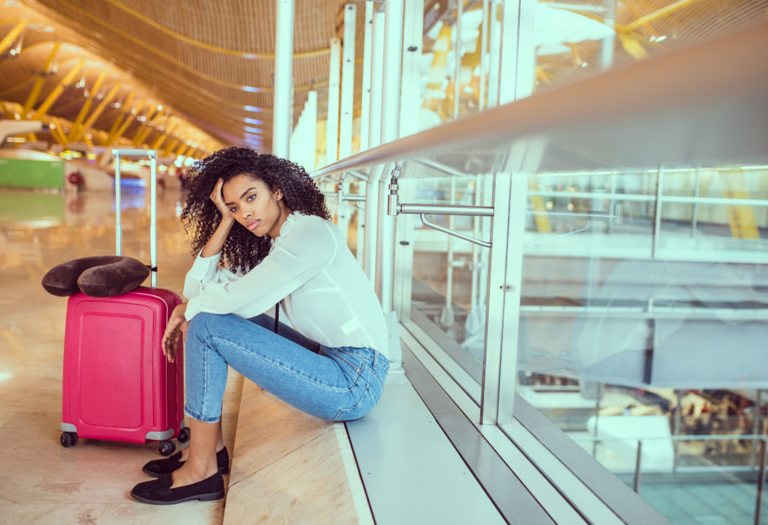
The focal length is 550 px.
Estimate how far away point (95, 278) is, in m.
1.917
